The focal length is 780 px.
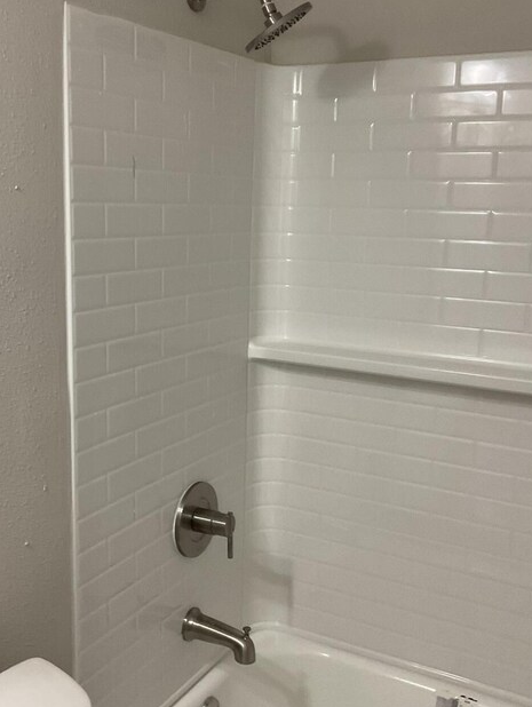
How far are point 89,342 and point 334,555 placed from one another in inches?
34.5

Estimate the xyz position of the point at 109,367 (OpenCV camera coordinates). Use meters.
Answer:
(-0.27, 0.02, 1.35)

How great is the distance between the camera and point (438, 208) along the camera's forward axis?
1.63 meters

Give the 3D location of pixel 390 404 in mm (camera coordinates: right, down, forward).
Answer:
(272, 111, 1723)

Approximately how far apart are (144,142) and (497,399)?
34.2 inches

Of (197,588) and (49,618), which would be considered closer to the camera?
(49,618)

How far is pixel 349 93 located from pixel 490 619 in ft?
3.87

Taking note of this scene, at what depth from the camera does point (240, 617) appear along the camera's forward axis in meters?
1.93

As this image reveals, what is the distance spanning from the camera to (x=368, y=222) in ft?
5.62

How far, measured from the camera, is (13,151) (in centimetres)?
110

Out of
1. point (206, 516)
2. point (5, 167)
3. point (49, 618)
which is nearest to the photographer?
point (5, 167)

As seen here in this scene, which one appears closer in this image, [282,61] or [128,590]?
[128,590]

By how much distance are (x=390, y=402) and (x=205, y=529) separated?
19.1 inches

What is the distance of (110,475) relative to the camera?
54.4 inches

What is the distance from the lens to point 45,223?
117 cm

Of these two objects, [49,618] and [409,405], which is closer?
[49,618]

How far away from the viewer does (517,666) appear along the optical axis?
1714 mm

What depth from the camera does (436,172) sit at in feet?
5.33

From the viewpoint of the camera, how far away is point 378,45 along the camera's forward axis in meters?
1.65

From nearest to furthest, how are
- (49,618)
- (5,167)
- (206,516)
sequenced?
(5,167) < (49,618) < (206,516)

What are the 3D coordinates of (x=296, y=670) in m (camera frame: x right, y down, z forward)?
(0.07, 0.75, 1.86)

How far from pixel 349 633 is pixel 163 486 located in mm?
654

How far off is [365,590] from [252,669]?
32cm
